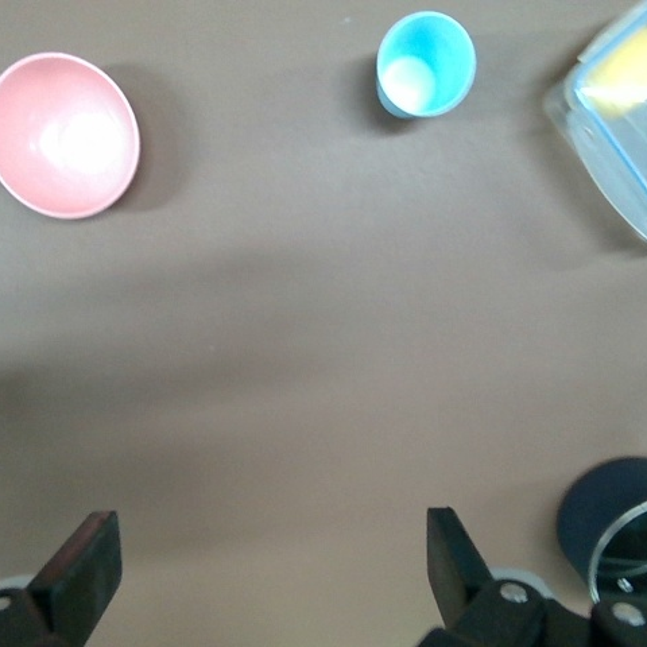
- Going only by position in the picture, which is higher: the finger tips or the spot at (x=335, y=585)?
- The finger tips
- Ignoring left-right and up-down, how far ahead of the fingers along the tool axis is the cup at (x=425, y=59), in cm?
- 33.9 cm
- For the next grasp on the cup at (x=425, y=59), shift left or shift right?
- Right
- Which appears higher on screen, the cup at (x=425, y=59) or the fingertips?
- The cup at (x=425, y=59)
